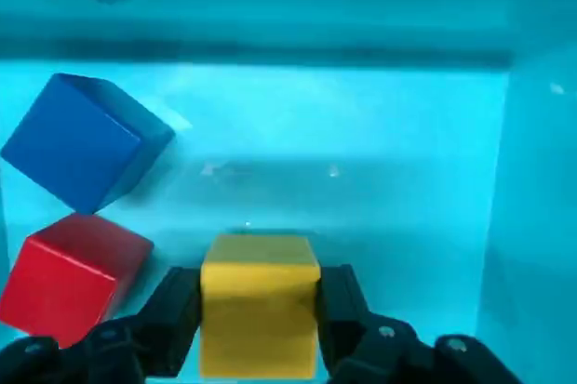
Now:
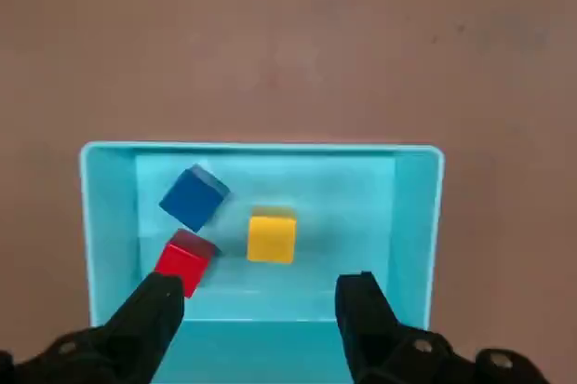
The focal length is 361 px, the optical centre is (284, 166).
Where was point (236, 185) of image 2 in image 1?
[190, 124]
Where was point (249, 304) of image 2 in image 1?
hidden
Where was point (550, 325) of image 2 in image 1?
out of view
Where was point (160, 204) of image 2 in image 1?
[3, 153]
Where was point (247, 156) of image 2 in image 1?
[210, 64]
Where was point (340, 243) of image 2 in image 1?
[394, 240]
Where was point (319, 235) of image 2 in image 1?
[355, 226]
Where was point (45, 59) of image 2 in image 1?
out of view
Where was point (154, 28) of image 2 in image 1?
out of view
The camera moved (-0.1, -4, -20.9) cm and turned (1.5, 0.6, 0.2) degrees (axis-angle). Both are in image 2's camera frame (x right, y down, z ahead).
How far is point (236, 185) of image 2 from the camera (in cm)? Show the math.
In image 1: (190, 124)
Lens distortion: small
Without the rotation = (190, 124) rotated by (-1.5, -0.6, -0.2) degrees = (186, 134)
Parallax in y = 134 − 185 = -51 px
Pixels from centre = 134 − 166 = -32 px
Depth = (focal length × move down − pixels from centre × move ahead) / parallax = (361 × (-4) − (-32) × (-20.9)) / (-51) = (-1444 − 668.8) / (-51) = -2112.8 / (-51) = 41.4 cm
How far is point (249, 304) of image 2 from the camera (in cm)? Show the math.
In image 1: hidden, so can't triangulate
Depth ≈ 44.1 cm
